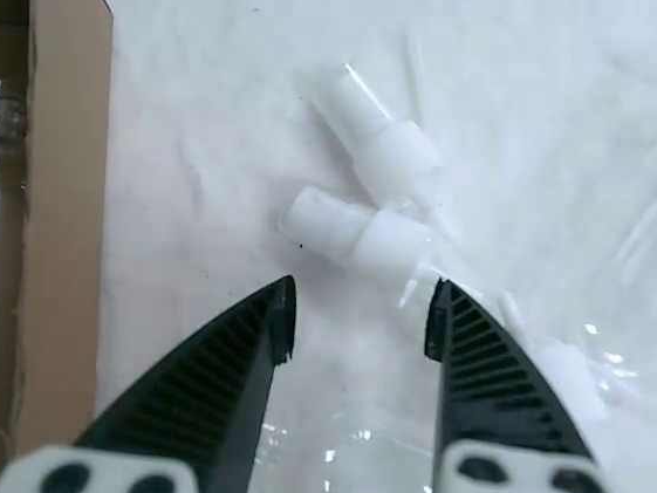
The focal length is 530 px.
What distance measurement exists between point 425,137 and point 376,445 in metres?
0.096

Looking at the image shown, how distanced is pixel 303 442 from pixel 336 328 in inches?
1.40

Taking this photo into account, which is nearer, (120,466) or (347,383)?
(120,466)

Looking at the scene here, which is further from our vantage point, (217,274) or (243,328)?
(217,274)

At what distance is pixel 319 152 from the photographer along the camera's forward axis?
0.175 m

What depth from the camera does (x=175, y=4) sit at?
7.07 inches

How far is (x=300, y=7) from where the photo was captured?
18.3 cm

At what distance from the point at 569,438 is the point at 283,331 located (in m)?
0.068

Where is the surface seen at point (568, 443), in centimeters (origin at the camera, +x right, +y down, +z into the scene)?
(3.9, 3.2, 8.5)

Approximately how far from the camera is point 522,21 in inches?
7.41

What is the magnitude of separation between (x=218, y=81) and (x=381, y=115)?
2.21 inches

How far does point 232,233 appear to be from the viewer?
16.9 centimetres

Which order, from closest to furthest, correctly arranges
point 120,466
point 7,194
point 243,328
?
point 120,466, point 243,328, point 7,194

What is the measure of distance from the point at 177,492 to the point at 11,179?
5.13 inches

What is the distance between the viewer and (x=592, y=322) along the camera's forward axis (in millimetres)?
172

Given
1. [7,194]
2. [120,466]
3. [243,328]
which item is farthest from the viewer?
[7,194]

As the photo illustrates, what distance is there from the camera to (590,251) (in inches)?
6.91

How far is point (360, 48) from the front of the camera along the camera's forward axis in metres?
0.182

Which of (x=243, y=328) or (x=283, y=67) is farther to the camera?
(x=283, y=67)

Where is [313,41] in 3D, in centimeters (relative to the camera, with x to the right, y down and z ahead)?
(-0.5, -7.1, 18.1)

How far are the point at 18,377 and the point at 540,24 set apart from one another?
19.2cm

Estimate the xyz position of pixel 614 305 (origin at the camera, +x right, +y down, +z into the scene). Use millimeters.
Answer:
(93, 19, 173)

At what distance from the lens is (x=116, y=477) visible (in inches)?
2.94
